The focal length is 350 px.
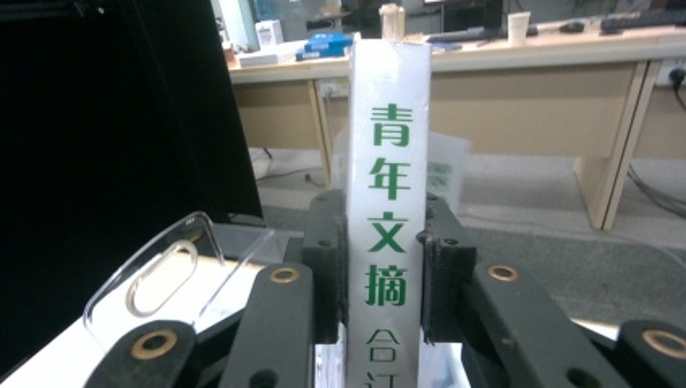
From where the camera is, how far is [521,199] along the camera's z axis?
1.737m

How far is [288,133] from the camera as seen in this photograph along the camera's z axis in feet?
5.693

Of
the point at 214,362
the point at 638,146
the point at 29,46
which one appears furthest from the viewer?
the point at 638,146

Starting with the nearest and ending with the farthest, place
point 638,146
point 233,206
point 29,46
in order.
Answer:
point 29,46, point 638,146, point 233,206

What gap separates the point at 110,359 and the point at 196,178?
156.5 cm

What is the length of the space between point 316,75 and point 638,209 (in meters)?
1.537

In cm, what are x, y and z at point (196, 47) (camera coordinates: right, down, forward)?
(-52.7, -53.3, 126.5)

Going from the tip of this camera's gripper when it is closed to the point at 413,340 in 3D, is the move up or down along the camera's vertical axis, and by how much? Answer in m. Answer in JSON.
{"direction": "down", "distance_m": 0.028}

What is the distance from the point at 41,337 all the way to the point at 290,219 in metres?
1.038

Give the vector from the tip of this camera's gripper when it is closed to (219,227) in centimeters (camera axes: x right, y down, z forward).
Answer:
(-13.7, 2.7, 25.4)

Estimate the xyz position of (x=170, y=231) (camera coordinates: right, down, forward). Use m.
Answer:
(-0.158, 0.034, 0.324)

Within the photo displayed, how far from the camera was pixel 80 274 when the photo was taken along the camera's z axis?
122.7 cm

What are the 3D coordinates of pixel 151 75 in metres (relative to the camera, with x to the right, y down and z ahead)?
(-0.702, -0.441, 1.284)

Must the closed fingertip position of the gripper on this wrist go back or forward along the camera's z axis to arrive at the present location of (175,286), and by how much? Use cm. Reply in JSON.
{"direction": "forward", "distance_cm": 21.6}

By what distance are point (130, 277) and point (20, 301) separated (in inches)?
45.64

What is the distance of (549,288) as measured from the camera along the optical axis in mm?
1246

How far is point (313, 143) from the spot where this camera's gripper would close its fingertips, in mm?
1635

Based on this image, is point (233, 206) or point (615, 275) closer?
point (615, 275)

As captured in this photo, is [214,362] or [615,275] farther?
[615,275]

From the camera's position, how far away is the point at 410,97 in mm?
84

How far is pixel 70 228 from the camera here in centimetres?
118.0

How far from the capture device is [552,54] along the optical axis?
116.7cm

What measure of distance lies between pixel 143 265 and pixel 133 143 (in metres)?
1.237

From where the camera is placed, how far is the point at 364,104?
0.278 ft

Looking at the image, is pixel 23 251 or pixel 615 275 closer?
pixel 23 251

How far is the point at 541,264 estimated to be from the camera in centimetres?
135.0

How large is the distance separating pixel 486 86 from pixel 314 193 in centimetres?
106.6
